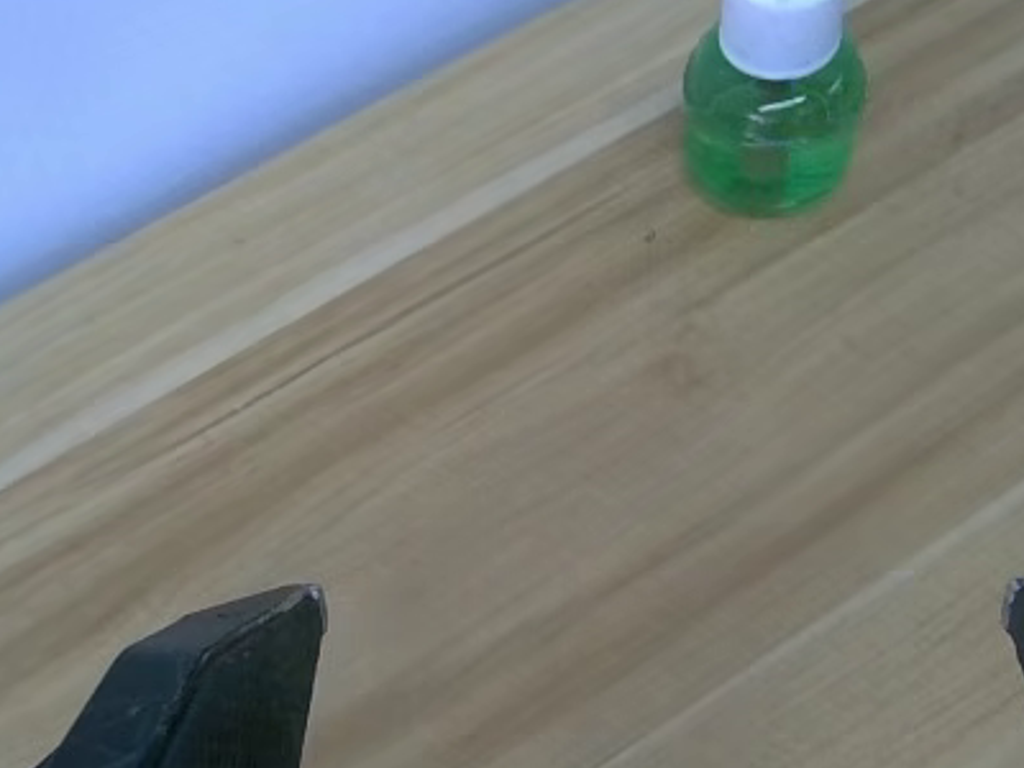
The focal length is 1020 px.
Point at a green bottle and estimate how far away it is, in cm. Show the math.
Location: (776, 75)
Edge pixels: (689, 65), (861, 65)
Span in pixels = 861 - 689 = 172 px
Actual span ≈ 3.7 cm
Distance = focal length * actual span / span in pixels = 1020 * 3.7 / 172 = 21.9 cm
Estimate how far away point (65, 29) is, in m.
0.226
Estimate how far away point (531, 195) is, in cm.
25.4
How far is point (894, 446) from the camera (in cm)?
21.4
